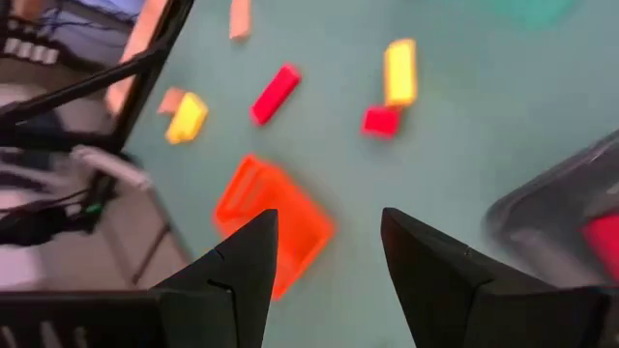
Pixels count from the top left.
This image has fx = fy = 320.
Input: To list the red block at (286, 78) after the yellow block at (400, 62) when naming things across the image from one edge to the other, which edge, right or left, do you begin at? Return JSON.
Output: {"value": "right"}
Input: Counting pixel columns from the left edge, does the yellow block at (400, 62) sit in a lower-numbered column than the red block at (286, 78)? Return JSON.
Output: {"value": "no"}
